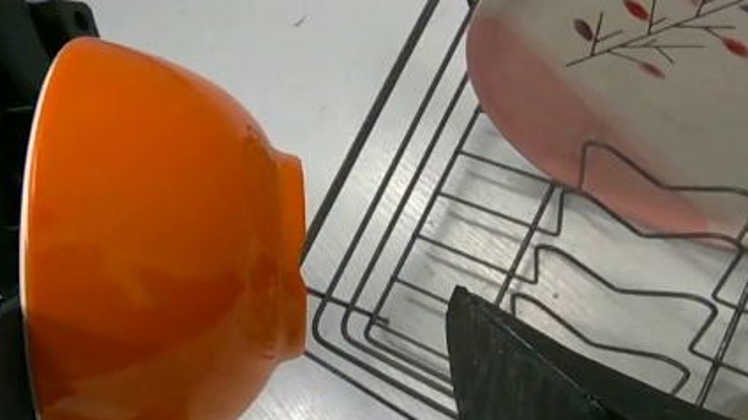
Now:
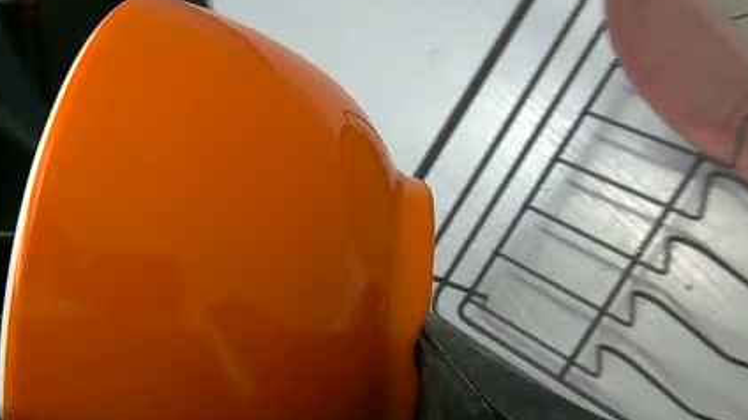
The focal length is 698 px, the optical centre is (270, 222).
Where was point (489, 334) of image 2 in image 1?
[393, 352]
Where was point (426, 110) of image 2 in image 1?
[320, 158]
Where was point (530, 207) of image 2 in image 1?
[419, 236]
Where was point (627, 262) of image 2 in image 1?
[504, 276]
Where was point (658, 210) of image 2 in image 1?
[525, 231]
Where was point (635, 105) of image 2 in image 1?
[498, 143]
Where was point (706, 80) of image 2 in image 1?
[551, 116]
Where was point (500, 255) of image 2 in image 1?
[396, 280]
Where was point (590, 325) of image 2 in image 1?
hidden
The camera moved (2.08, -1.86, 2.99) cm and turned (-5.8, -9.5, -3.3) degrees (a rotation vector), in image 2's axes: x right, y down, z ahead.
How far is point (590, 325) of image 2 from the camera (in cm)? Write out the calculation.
Same point in image 1: hidden, so can't triangulate
Depth by eye ≈ 36.2 cm
